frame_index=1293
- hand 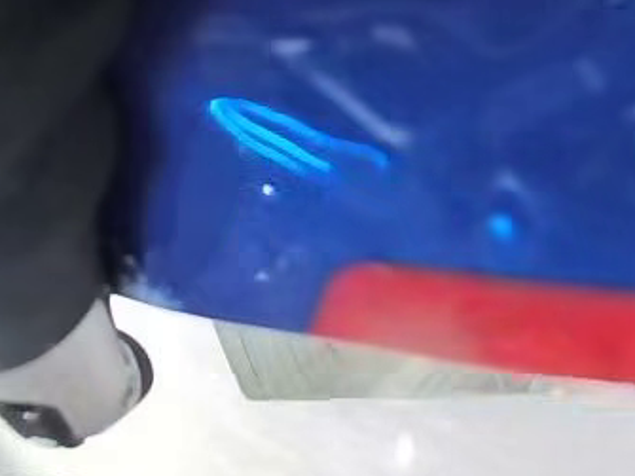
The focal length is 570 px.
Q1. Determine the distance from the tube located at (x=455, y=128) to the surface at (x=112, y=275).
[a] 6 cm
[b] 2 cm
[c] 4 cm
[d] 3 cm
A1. [a] 6 cm

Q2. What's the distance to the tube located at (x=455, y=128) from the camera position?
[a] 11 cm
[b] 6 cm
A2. [b] 6 cm

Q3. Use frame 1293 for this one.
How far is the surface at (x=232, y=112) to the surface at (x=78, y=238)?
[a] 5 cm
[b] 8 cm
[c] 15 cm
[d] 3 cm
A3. [d] 3 cm

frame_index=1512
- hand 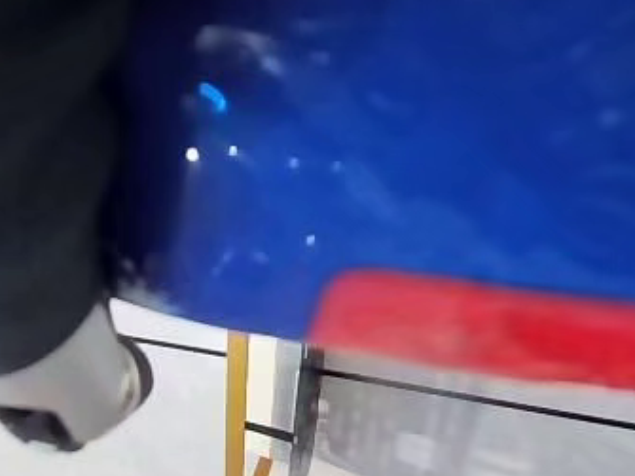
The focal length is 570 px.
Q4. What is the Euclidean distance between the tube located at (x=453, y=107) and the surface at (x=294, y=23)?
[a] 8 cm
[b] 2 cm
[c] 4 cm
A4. [b] 2 cm

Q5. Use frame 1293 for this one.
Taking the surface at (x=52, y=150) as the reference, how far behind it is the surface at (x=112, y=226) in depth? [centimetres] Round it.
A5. 3 cm

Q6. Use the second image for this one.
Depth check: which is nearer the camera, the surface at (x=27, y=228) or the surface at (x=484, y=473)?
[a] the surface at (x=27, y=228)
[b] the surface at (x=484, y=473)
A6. [a] the surface at (x=27, y=228)

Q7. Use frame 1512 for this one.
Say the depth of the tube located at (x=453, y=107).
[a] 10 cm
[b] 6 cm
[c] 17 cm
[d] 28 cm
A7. [b] 6 cm

